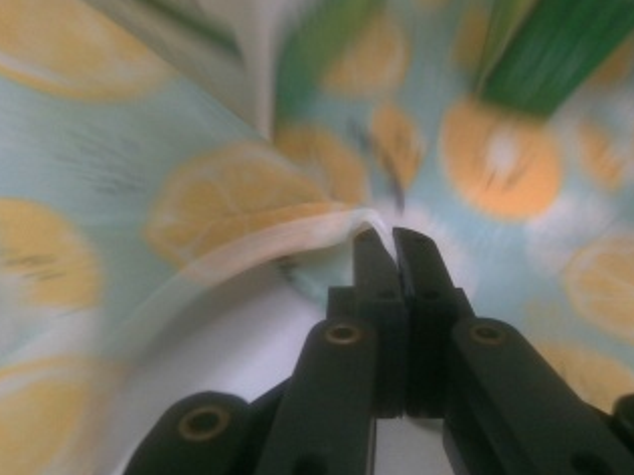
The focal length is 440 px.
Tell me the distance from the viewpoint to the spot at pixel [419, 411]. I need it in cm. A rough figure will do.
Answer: 8
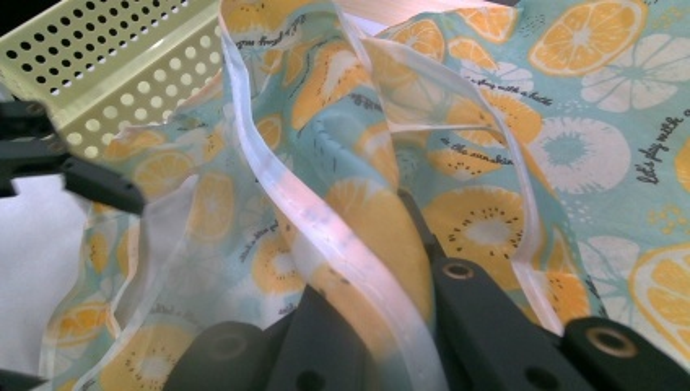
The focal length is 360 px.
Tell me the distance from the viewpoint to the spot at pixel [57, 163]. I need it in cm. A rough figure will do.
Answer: 17
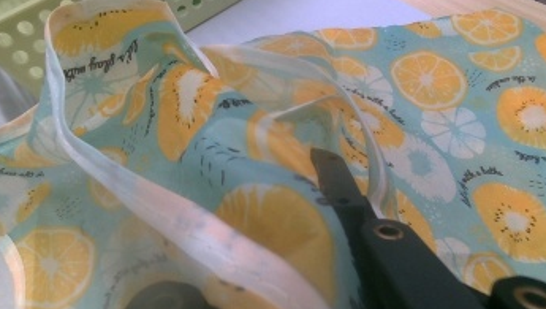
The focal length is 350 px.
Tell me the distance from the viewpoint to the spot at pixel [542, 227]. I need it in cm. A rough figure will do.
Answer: 19
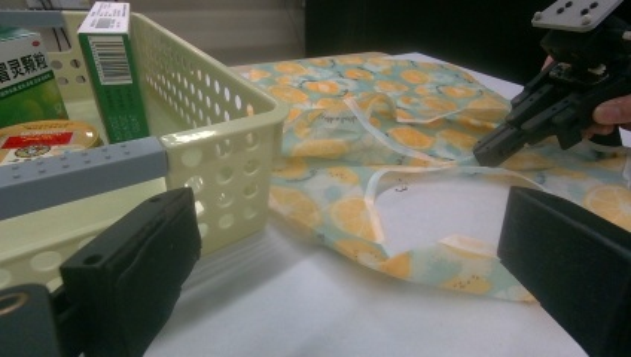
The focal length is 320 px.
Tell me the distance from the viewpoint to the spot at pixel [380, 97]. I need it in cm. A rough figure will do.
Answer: 38
